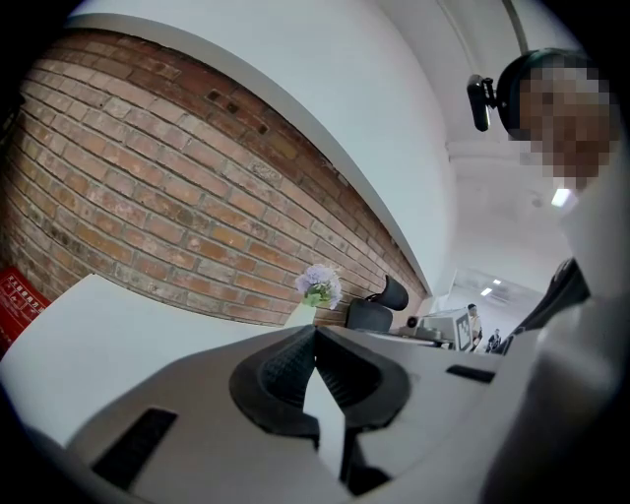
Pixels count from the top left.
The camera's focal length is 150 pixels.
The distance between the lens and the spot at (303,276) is 38.9 cm.
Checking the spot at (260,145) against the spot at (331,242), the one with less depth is the spot at (260,145).
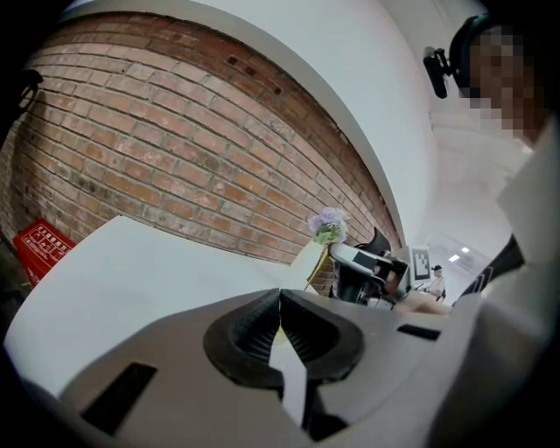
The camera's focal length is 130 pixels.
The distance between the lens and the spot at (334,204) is 67.9 cm.
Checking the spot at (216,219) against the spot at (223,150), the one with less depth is the spot at (223,150).
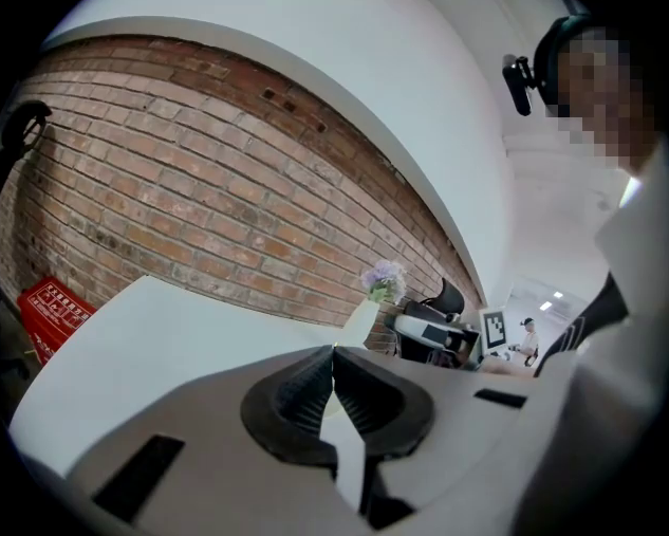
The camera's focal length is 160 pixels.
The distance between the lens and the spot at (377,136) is 41.8 cm.
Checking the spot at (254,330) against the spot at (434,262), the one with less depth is the spot at (254,330).
